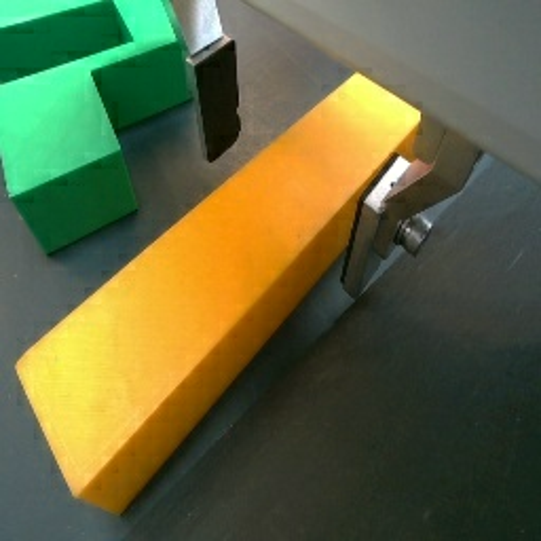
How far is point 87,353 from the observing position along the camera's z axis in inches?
3.82

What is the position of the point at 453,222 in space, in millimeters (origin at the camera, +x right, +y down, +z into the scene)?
(86, -16, 149)

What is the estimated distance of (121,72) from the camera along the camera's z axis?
0.572 feet

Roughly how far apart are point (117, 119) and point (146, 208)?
0.167 feet

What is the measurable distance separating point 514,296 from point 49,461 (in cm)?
15.8

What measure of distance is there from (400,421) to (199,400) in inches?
2.47

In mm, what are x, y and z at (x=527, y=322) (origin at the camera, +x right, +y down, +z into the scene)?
(68, 10, 85)

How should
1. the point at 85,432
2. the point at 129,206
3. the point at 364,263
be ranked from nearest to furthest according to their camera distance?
the point at 85,432 < the point at 364,263 < the point at 129,206

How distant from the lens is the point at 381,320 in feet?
0.39

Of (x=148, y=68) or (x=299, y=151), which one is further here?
(x=148, y=68)

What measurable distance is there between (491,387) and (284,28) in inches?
9.35

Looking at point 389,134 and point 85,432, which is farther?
point 389,134

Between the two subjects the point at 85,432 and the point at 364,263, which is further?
the point at 364,263

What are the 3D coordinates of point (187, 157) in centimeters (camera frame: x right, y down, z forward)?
(-4.4, -4.8, 18.6)

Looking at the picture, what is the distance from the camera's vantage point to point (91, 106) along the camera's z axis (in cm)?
15.4

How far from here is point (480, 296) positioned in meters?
0.10

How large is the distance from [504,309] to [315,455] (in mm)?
61

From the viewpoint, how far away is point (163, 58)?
18.2cm

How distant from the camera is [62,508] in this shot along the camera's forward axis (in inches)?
4.40

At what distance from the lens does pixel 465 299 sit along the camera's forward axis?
104 millimetres

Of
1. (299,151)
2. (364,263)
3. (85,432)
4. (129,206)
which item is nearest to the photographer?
(85,432)

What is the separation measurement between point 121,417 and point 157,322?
0.02 metres

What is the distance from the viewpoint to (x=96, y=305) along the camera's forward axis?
10.4 cm
